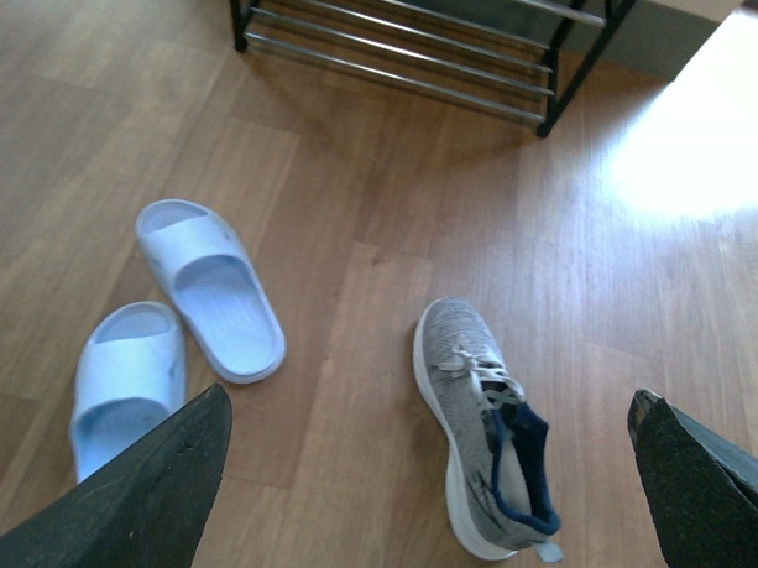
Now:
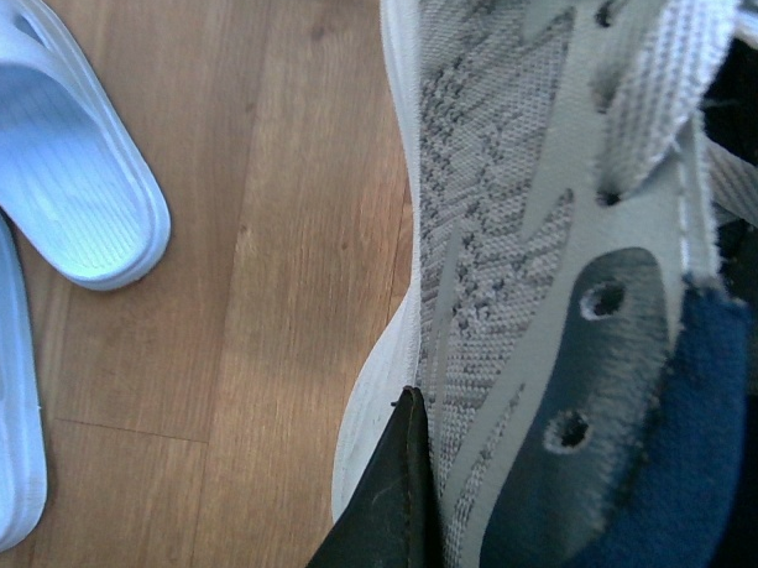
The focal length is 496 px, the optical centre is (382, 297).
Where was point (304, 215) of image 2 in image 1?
[362, 354]
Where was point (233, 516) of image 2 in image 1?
[302, 542]
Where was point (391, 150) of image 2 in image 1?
[412, 324]
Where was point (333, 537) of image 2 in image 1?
on the gripper
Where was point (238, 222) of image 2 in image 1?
[323, 354]
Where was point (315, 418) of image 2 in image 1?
[362, 477]
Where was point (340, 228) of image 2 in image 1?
[383, 363]
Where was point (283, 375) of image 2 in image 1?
[343, 448]
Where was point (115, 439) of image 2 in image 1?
[228, 483]
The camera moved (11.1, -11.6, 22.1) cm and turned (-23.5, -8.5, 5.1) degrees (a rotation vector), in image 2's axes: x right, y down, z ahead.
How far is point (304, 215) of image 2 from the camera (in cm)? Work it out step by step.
Same point in image 1: (362, 354)
Lens distortion: small
Without the rotation = (362, 354) rotated by (23.5, 8.5, -5.1) degrees = (433, 144)
Disparity in x = 433 − 304 = 129 px
Pixels from centre = 433 − 382 = 51 px
Depth = (focal length × move right − pixels from centre × move ahead) ÷ disparity = (496 × 11.1 − 51 × 22.1) ÷ 129 = (5505.6 − 1127.1) ÷ 129 = 4378.5 ÷ 129 = 33.9 cm
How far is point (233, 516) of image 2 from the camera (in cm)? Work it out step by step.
Same point in image 1: (302, 542)
Lens distortion: small
Without the rotation = (302, 542) rotated by (23.5, 8.5, -5.1) degrees = (393, 322)
Disparity in y = 322 − 516 = -194 px
Pixels from centre = 322 − 297 = 25 px
Depth = (focal length × move down − pixels from centre × move ahead) ÷ disparity = (496 × (-11.6) − 25 × 22.1) ÷ (-194) = (-5753.6 − 552.5) ÷ (-194) = -6306.1 ÷ (-194) = 32.5 cm
